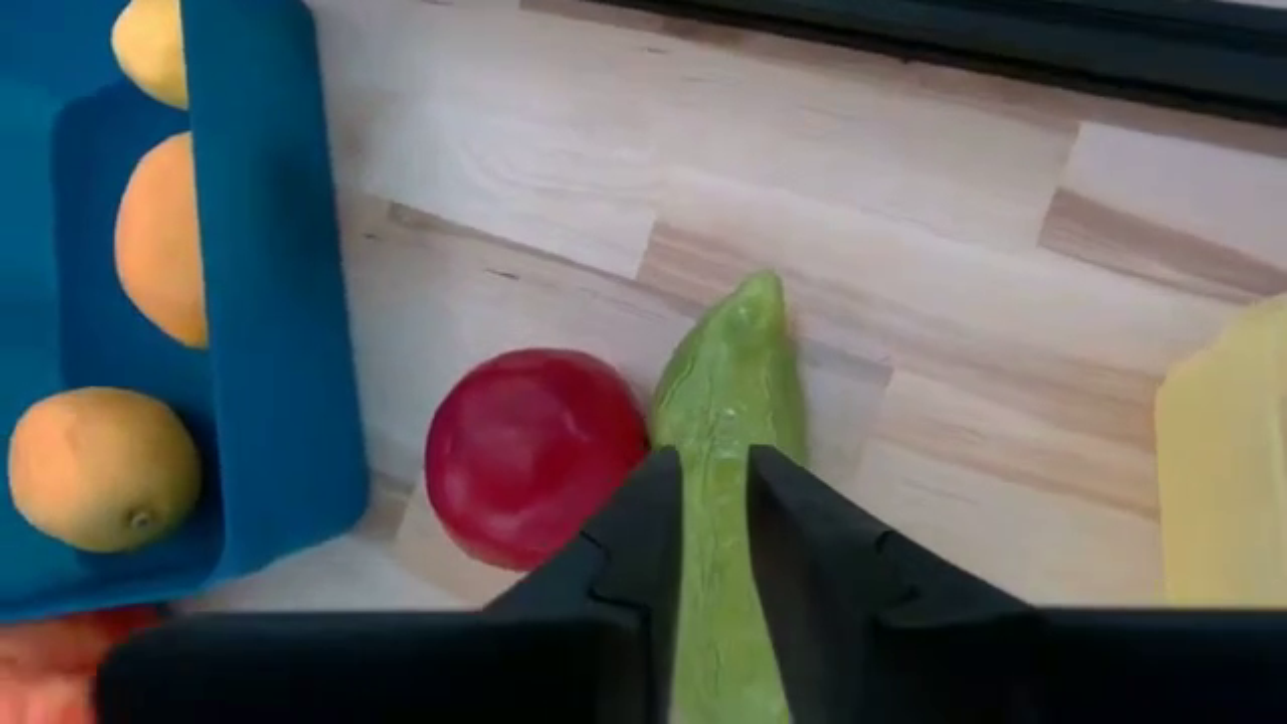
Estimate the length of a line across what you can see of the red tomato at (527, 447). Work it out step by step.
Physical span ≈ 6.7 cm
Opposite edges: (447, 528), (609, 366)
Span in pixels = √((609 - 447)² + (528 - 366)²) = 229 px
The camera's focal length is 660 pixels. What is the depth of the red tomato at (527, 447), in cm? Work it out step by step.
Depth = focal length · physical span / span in pixels = 660 · 6.7 / 229 = 19.3 cm
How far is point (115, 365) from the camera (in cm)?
30.7
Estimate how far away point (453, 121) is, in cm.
26.2
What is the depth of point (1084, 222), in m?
0.190
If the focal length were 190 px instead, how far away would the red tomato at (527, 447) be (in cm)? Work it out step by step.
Depth = focal length · physical span / span in pixels = 190 · 6.7 / 229 = 5.6 cm
